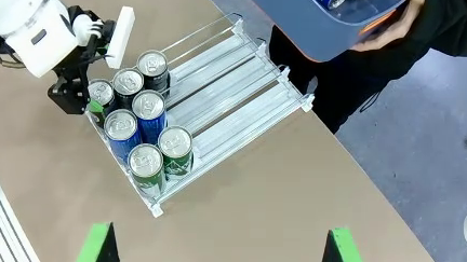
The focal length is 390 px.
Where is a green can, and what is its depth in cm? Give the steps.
Location: (174, 139)
Opposite edges: (162, 153), (191, 151)
Size in pixels = √((191 - 162)² + (153 - 151)²) = 29 px
Physical size ≈ 4.3 cm
Distance = focal length × physical size / size in pixels = 390 × 4.3 / 29 = 57.8 cm
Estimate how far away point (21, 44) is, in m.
0.40
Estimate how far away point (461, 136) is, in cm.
181.5
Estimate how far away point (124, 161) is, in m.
0.66
